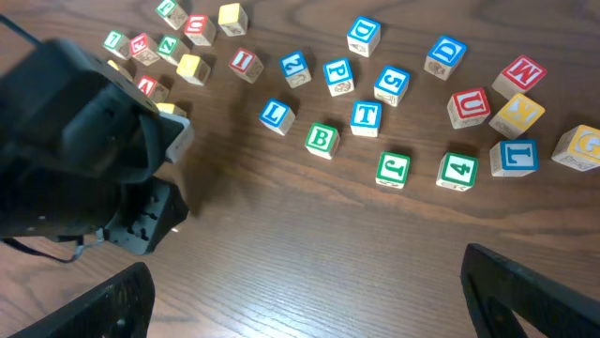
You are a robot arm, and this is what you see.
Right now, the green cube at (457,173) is 26.2cm from the gripper tips.
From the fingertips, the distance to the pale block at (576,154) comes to 32.0cm.
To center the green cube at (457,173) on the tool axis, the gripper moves 15.8cm right and 5.9cm down.
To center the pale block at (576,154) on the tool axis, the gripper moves 25.7cm right and 3.3cm down.
